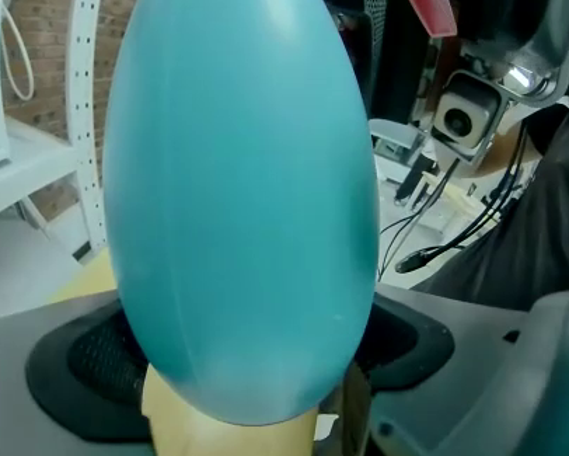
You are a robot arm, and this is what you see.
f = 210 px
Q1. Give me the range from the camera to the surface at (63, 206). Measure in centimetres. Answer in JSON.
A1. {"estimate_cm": 81.9}

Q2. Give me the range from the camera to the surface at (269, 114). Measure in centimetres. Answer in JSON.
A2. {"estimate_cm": 4.1}

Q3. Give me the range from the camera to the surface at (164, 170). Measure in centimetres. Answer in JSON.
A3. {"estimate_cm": 4.2}

